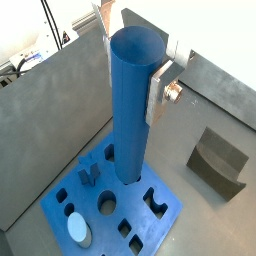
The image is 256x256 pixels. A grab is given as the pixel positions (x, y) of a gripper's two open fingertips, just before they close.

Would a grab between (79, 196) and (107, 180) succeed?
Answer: No

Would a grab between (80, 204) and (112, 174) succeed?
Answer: No

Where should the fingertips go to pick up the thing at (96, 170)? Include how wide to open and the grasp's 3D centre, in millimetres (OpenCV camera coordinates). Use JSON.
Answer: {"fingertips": [[75, 179], [102, 164]], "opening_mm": 65, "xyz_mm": [-83, 74, 361]}

